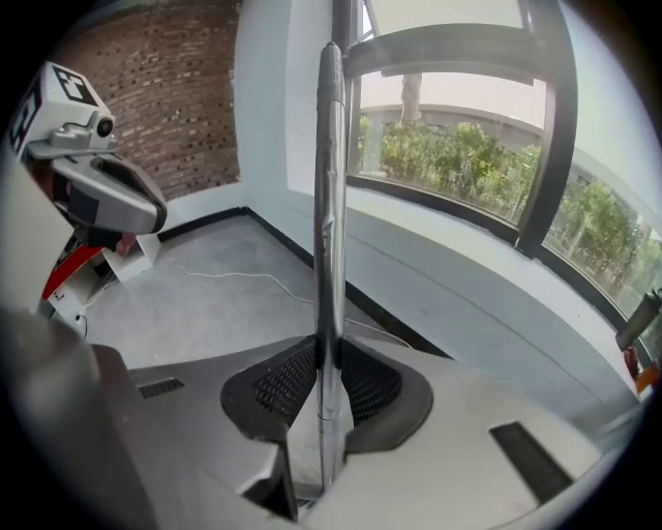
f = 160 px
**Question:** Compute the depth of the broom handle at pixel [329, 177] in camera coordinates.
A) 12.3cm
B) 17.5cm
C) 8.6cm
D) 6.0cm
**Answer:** C

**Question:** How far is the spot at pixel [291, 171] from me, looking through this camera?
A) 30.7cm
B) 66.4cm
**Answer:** B

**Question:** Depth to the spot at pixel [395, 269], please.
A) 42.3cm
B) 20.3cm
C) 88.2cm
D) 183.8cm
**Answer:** A

